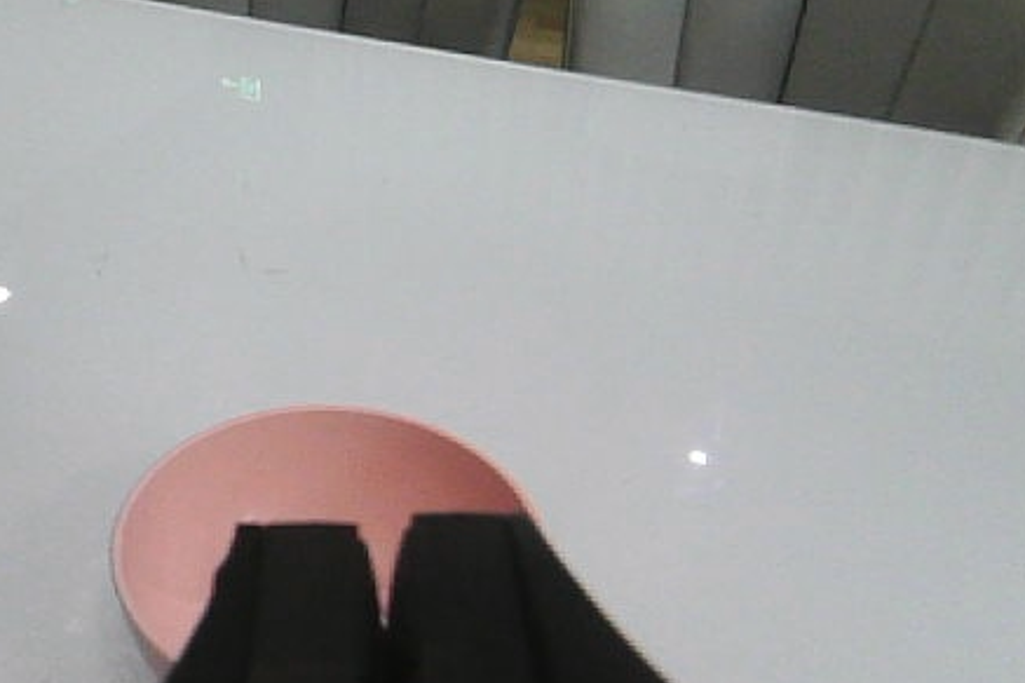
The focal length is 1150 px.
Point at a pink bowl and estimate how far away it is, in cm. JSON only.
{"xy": [296, 496], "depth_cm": 42.4}
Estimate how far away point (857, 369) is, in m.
0.573
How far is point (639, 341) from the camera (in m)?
0.583
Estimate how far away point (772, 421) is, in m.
0.532
